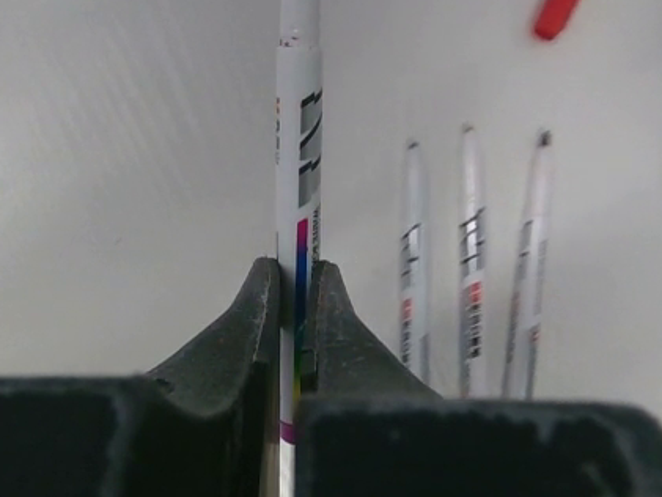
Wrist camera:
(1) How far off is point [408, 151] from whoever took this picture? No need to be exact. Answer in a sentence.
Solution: The depth is 10 in.
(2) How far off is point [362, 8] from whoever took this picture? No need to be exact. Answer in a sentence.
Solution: The depth is 10 in.
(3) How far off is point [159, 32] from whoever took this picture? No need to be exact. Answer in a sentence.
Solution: The depth is 9 in.
